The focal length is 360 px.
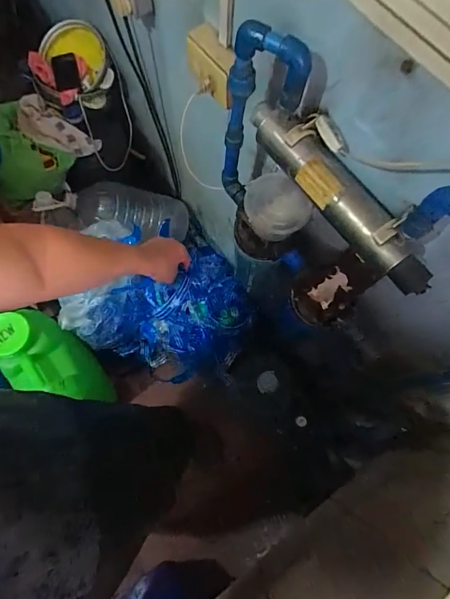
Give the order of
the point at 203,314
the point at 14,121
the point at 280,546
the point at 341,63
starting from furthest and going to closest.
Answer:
the point at 14,121 → the point at 203,314 → the point at 280,546 → the point at 341,63

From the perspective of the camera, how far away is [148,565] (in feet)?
3.811

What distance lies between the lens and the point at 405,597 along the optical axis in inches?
16.18

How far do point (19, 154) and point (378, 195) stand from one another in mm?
1007

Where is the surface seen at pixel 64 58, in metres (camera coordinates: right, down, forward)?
(-0.522, -0.789, 1.164)

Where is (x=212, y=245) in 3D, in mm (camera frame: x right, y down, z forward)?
(-52, -218, 1437)

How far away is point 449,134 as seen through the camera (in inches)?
15.01

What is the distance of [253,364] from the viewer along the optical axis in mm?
1220

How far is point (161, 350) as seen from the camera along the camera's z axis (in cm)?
125.8

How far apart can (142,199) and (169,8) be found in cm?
66.5

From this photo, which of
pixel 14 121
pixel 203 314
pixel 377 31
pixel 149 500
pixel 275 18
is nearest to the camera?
pixel 377 31

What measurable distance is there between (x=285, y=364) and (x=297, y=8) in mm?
939

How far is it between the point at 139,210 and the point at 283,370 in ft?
2.443

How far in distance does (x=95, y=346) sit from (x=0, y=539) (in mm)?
953

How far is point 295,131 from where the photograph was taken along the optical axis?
0.510 m

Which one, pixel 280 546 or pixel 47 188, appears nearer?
pixel 280 546

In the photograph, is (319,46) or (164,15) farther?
(164,15)

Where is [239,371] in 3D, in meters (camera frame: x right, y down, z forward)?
(0.050, 0.247, 1.228)

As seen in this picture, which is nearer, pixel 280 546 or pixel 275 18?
pixel 275 18

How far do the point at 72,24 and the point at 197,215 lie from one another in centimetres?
69.3

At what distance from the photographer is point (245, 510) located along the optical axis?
1.196 m

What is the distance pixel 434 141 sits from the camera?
39.6 centimetres

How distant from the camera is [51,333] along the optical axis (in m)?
1.019
